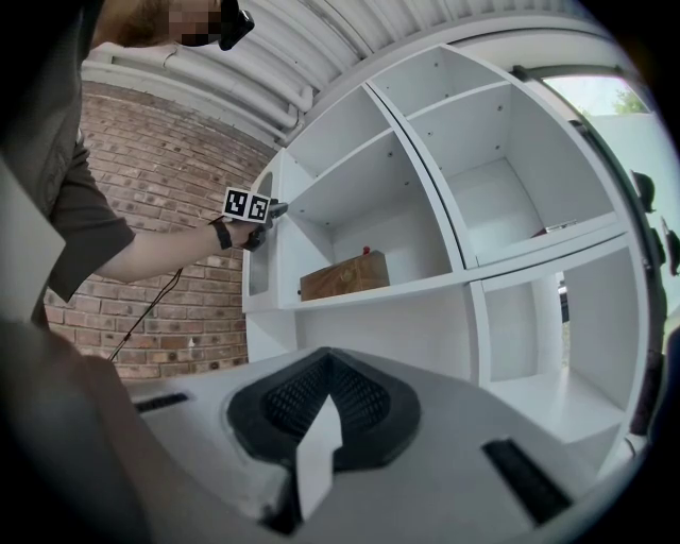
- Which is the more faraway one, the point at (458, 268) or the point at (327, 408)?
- the point at (327, 408)
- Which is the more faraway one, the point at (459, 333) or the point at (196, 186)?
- the point at (196, 186)
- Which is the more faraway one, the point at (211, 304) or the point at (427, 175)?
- the point at (211, 304)
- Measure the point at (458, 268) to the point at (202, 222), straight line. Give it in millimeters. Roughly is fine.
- around 922 millimeters
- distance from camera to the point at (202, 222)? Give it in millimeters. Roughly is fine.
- around 615 millimeters
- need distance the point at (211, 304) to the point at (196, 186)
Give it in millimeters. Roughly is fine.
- around 590 millimeters
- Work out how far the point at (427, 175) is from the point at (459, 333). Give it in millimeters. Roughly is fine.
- around 386 millimeters
